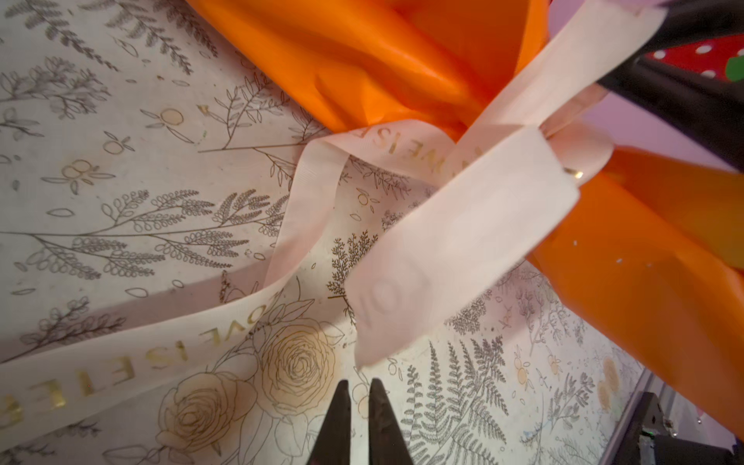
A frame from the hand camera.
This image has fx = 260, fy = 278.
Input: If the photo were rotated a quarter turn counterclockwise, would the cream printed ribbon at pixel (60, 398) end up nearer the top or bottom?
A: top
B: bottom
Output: B
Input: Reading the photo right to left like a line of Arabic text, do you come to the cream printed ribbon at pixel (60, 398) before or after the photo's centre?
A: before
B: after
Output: B
